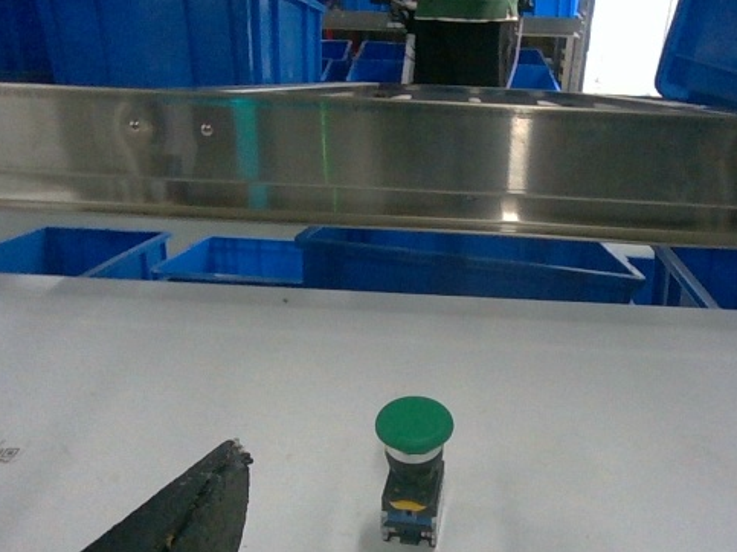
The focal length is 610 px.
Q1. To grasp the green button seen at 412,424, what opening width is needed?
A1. 4 cm

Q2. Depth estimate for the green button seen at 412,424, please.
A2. 30 cm

